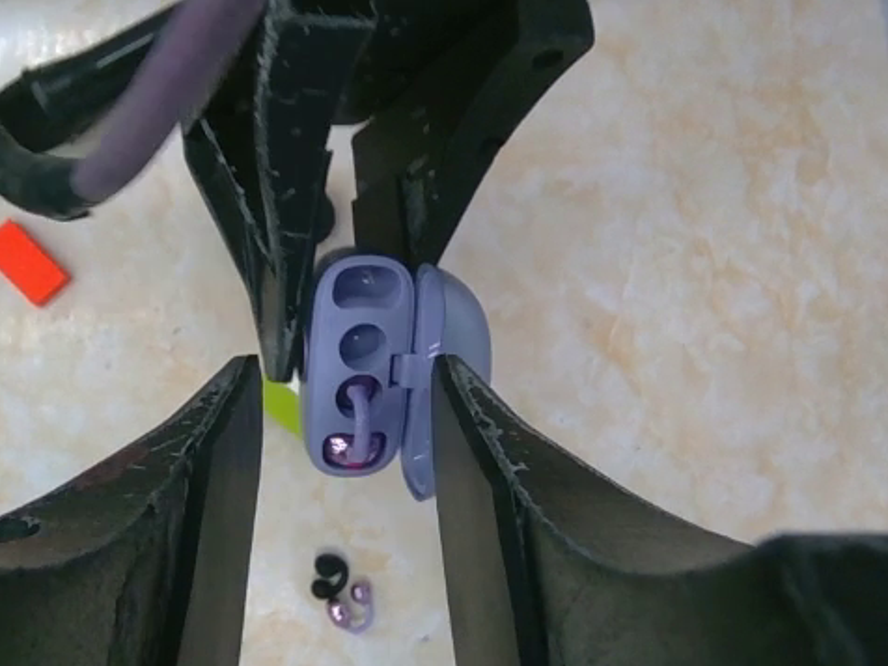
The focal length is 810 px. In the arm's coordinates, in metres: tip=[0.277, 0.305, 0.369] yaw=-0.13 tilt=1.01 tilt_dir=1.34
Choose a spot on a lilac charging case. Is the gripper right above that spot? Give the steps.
Lilac charging case: pixel (388, 319)
Going straight down, the gripper lands at: (315, 369)
Error right in the image ~ 0.018 m
Error up in the image ~ 0.013 m
Image right, in the arm's axes = (cos(yaw), sin(yaw)) = (cos(-0.13), sin(-0.13)) = (0.992, -0.130)
Image up, in the arm's axes = (-sin(yaw), cos(yaw)) = (0.130, 0.992)
Move = error right * image right + error up * image up = 0.018 * (0.992, -0.130) + 0.013 * (0.130, 0.992) = (0.020, 0.011) m
Goal = tip + move = (0.277, 0.305) + (0.020, 0.011) = (0.297, 0.316) m
Length of the move = sqrt(0.020**2 + 0.011**2) = 0.023 m
Lined up (within 0.02 m)? 0.023 >= 0.02, so no
